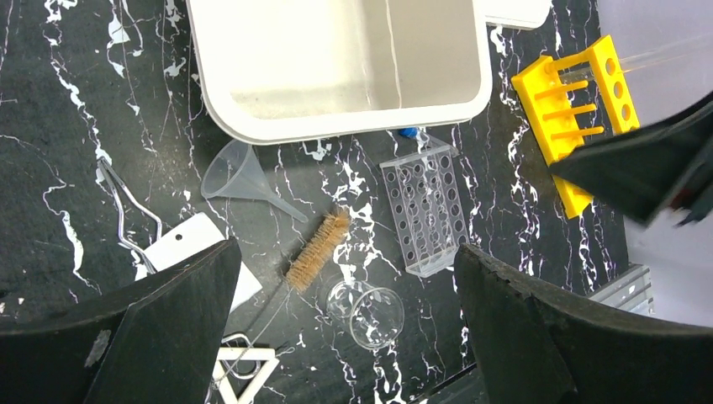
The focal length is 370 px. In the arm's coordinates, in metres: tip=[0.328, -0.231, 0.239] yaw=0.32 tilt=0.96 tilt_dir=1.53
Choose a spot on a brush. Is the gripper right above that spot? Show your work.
Brush: at (318, 249)
Where the gripper would land: (242, 223)
Gap right in the image: about 0.069 m
Gap up in the image: about -0.026 m
Image right, in the arm's axes = (cos(yaw), sin(yaw)) = (cos(0.32), sin(0.32)) = (0.949, 0.315)
Image up, in the arm's axes = (-sin(yaw), cos(yaw)) = (-0.315, 0.949)
Move = gap right * image right + gap up * image up = 0.069 * (0.949, 0.315) + (-0.026) * (-0.315, 0.949) = (0.074, -0.003) m
New position = tip + move = (0.328, -0.231) + (0.074, -0.003) = (0.402, -0.234) m
Distance to move = sqrt(0.074^2 + (-0.003)^2) = 0.074 m
Lined up (within 0.02 m)? 0.074 >= 0.02, so no
